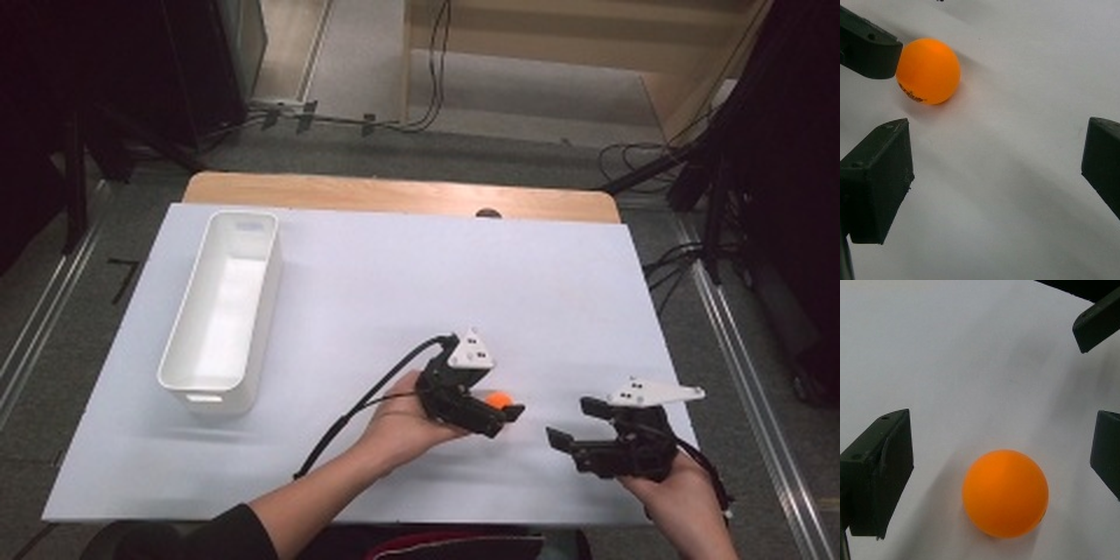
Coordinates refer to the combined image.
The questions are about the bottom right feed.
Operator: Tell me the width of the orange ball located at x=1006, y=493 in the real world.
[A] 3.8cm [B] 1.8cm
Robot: A
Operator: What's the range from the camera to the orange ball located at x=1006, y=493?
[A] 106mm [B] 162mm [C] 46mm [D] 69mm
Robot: A
